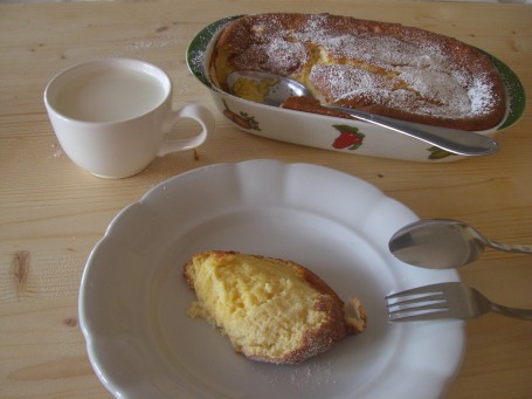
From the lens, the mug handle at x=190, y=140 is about 634 mm away.
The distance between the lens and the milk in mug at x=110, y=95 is 608 mm.
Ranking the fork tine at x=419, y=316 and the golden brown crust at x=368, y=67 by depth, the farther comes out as the golden brown crust.
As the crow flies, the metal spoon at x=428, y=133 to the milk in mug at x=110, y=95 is 257 mm.
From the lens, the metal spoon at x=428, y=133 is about 599 mm away.
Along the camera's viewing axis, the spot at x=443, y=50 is 708 mm out.
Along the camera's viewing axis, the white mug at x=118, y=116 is 589 mm out.
